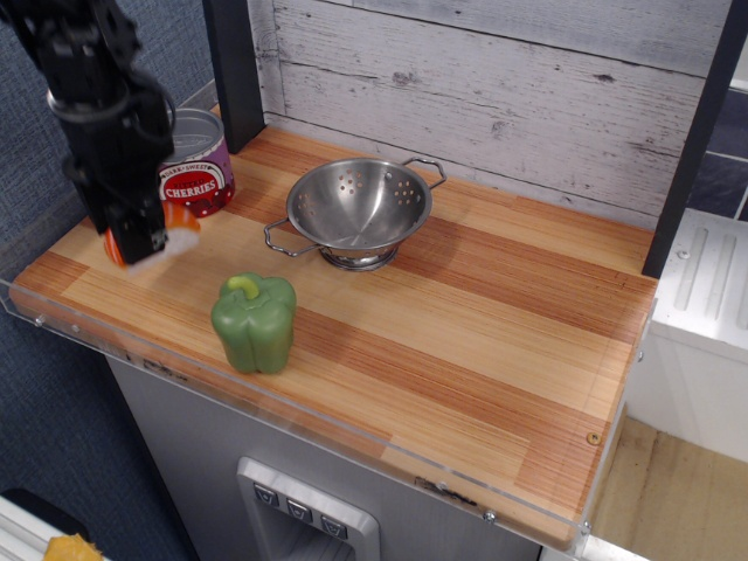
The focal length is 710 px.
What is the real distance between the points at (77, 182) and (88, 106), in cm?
7.5
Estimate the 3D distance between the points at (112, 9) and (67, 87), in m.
0.046
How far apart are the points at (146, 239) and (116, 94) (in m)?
0.080
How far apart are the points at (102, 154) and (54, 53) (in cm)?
5.9
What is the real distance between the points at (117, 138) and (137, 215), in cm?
4.4
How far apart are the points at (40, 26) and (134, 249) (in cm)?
12.7
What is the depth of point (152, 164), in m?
0.407
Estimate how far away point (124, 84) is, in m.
0.381
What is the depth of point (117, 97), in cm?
37.3
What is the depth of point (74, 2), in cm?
30.6
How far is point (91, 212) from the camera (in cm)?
44.2
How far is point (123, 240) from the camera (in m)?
0.406
